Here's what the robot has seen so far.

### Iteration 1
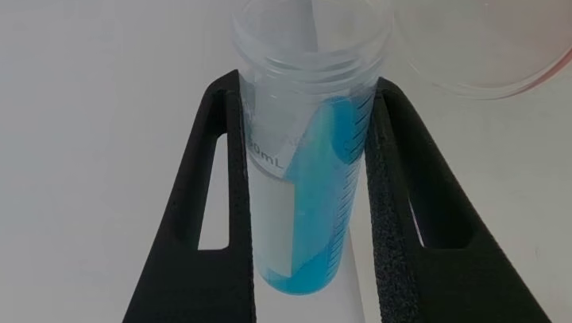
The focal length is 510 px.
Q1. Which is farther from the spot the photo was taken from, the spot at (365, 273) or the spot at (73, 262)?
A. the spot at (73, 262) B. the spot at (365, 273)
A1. B. the spot at (365, 273)

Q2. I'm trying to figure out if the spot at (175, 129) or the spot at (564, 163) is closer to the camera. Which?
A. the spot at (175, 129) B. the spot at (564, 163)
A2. B. the spot at (564, 163)


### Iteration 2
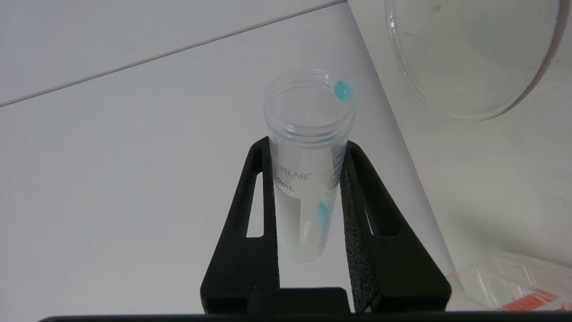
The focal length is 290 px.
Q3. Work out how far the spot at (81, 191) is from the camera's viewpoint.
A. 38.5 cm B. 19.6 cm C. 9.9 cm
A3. A. 38.5 cm


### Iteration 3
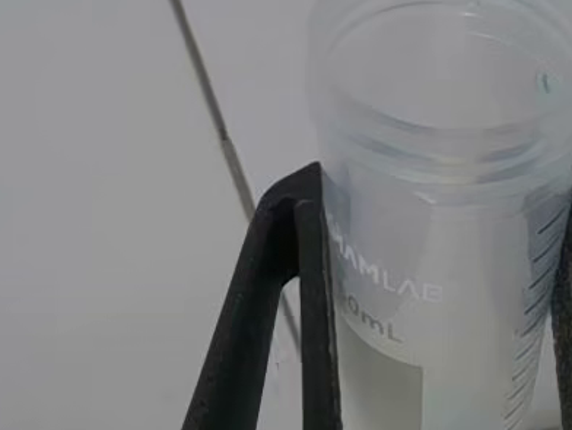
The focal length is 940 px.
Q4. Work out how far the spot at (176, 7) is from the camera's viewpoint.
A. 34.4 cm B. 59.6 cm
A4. A. 34.4 cm

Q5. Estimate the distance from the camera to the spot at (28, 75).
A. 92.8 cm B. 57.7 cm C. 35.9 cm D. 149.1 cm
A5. C. 35.9 cm

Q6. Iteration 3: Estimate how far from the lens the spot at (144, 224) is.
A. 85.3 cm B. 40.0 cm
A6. B. 40.0 cm

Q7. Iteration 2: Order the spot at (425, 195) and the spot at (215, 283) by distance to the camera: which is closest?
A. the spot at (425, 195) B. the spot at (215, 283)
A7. B. the spot at (215, 283)

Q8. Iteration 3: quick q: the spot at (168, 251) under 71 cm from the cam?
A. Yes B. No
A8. A. Yes

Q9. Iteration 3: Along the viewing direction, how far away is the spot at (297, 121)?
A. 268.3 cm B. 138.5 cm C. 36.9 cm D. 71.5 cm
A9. C. 36.9 cm

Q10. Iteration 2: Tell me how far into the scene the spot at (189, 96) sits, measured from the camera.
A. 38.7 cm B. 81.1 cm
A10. A. 38.7 cm

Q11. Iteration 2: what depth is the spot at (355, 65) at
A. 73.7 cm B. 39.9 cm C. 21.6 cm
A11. B. 39.9 cm

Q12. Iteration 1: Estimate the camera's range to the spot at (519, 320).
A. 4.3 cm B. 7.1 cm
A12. B. 7.1 cm

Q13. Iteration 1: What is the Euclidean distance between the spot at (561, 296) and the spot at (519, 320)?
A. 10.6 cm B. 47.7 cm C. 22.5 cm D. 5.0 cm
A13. C. 22.5 cm

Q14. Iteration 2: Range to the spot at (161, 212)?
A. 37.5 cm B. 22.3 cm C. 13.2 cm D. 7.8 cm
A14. A. 37.5 cm

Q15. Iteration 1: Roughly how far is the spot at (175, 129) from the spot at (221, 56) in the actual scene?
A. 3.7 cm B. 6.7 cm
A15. B. 6.7 cm

